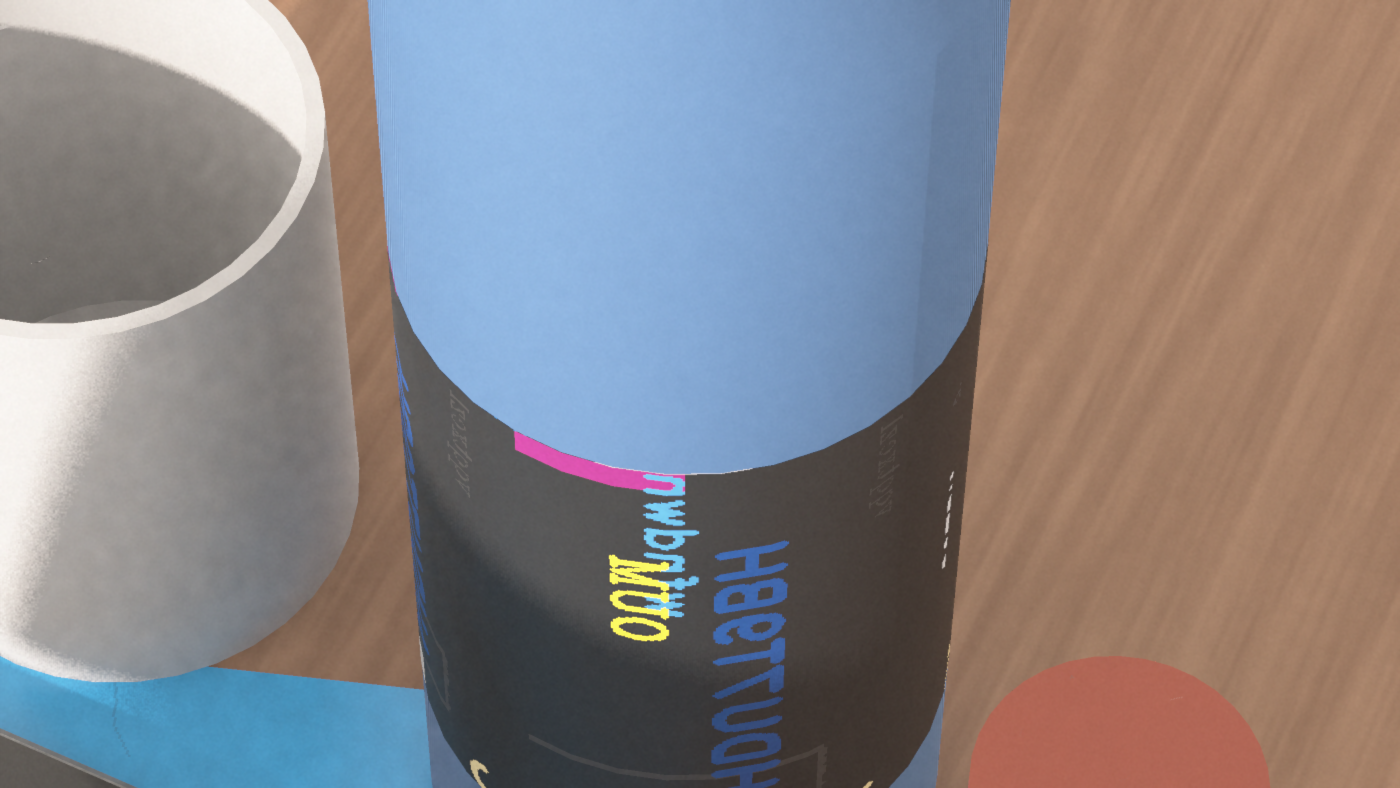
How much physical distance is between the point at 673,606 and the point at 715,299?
7.7 cm

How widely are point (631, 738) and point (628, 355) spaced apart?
103mm

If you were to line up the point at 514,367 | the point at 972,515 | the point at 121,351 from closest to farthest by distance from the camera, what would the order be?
the point at 514,367, the point at 121,351, the point at 972,515

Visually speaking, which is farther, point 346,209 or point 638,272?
point 346,209

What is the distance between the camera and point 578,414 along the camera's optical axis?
0.655m

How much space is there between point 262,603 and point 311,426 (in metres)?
0.040

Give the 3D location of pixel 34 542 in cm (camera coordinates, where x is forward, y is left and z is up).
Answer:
(78.8, 11.2, -2.5)

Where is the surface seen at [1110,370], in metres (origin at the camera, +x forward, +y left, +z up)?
(0.863, -0.075, 0.004)

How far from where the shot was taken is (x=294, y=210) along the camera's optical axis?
0.752m

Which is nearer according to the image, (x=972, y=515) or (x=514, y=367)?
(x=514, y=367)

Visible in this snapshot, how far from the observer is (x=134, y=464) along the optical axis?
0.769 m

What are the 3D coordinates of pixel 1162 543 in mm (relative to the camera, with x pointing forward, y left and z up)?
(841, -83, -27)

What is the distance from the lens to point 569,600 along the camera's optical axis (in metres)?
0.697

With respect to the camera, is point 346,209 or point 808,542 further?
point 346,209

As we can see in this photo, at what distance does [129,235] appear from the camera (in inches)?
33.41

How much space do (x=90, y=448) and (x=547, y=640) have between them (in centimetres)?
9.7

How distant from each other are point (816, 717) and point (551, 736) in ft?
0.137

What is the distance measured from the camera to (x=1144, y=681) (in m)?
0.473

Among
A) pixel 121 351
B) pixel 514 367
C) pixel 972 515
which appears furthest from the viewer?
pixel 972 515

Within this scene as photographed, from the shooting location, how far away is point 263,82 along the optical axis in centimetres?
79.1

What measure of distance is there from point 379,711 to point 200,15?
126 millimetres

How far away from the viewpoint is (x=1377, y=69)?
0.903 metres

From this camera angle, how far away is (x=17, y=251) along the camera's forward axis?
2.767 ft
